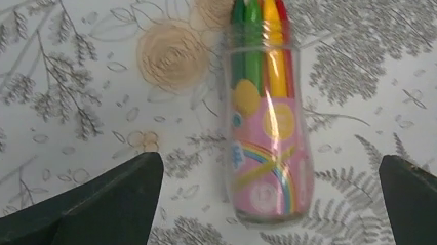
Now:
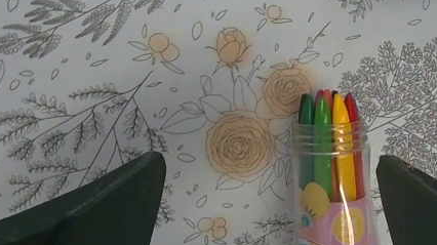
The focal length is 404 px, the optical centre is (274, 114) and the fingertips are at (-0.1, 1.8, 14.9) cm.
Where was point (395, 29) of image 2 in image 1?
out of view
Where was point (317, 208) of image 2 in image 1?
[248, 105]
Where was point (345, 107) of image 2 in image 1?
[275, 6]
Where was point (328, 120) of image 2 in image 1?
[259, 17]
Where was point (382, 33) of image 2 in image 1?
out of view
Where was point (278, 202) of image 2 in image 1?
[211, 117]
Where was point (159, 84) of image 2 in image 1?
out of view
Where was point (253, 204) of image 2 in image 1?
[186, 118]
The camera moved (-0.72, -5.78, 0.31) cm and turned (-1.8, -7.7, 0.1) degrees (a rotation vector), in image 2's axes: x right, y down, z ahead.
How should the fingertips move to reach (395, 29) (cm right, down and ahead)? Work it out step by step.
Same point in image 1: out of view, so can't triangulate
Depth ~ 22.7 cm
Right of the camera = (x - centre x) * depth / focal length = (395 - 274) * 22.7 / 404 = 6.8 cm
Down from the camera = (y - centre y) * depth / focal length = (29 - 114) * 22.7 / 404 = -4.8 cm
From the fingertips = (right, down, depth) - fingertips = (6.8, -4.8, 22.7) - (-0.1, 1.8, 14.9) = (6.9, -6.6, 7.8) cm
If I closed now, would that point be between the fingertips? no
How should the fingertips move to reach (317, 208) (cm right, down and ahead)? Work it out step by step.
Same point in image 1: (248, 105)
Lens distortion: small
Without the rotation = (248, 105) rotated by (1.8, 7.7, -0.1) degrees = (302, 92)
Disparity in y = 92 - 208 = -116 px
Pixels from centre = 92 - 114 = -22 px
Depth = (focal length * move down - pixels from centre * move ahead) / disparity = (404 * (-5.78) - (-22) * 0.31) / (-116) = (-2335.12 - (-6.82)) / (-116) = -2328.3 / (-116) = 20.1 cm
Right of the camera = (x - centre x) * depth / focal length = (317 - 274) * 20.1 / 404 = 2.1 cm
Down from the camera = (y - centre y) * depth / focal length = (208 - 114) * 20.1 / 404 = 4.7 cm
From the fingertips = (right, down, depth) - fingertips = (2.1, 4.7, 20.1) - (-0.1, 1.8, 14.9) = (2.2, 2.9, 5.2) cm
If I closed now, would that point be between the fingertips? no
